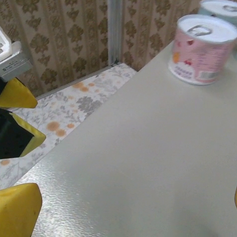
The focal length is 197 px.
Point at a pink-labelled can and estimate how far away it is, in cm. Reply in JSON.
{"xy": [202, 48], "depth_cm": 23.2}
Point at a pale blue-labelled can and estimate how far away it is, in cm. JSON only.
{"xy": [225, 8], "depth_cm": 29.7}
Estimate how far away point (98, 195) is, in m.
0.15
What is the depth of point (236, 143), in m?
0.20
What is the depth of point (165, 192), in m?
0.16
